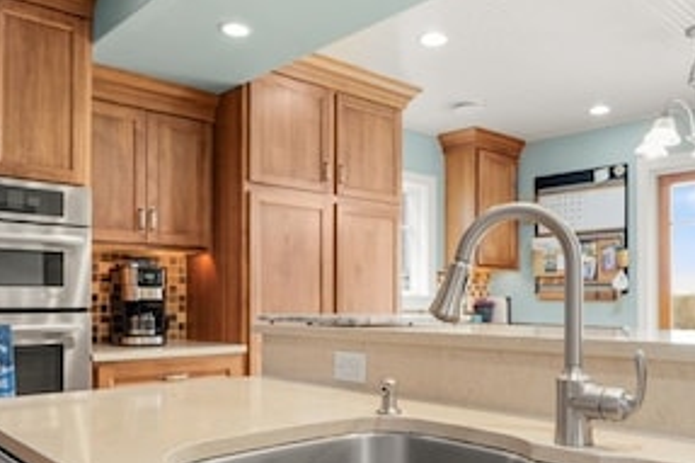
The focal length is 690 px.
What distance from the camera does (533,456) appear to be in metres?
1.01

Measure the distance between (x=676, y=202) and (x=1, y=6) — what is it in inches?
160

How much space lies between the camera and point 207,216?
145 inches

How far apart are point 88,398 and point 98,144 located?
207 centimetres

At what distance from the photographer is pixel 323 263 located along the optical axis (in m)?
3.73

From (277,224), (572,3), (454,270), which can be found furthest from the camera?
(277,224)

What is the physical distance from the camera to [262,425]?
123 centimetres

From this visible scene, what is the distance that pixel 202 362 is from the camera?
326 cm

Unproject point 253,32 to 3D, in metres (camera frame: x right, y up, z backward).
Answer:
(-0.37, 0.79, -2.94)

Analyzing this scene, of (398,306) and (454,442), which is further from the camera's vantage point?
(398,306)

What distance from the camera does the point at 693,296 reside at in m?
4.46

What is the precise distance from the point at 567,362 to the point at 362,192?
2.96 m

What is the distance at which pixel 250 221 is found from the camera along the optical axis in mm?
3494

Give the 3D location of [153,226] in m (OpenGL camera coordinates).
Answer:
(-0.94, 0.01, -3.49)

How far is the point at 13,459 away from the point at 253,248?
2.33 metres

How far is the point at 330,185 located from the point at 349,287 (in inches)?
22.5

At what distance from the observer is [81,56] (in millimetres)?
3028

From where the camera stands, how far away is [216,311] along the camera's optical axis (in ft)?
11.9

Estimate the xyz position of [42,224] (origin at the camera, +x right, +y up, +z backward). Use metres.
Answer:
(-1.19, 0.01, -2.86)

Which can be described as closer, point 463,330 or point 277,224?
point 463,330

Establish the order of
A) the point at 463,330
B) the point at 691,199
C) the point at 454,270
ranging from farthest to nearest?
the point at 691,199
the point at 463,330
the point at 454,270

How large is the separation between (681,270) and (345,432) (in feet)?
13.1

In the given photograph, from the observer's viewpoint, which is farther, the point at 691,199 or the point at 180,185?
the point at 691,199
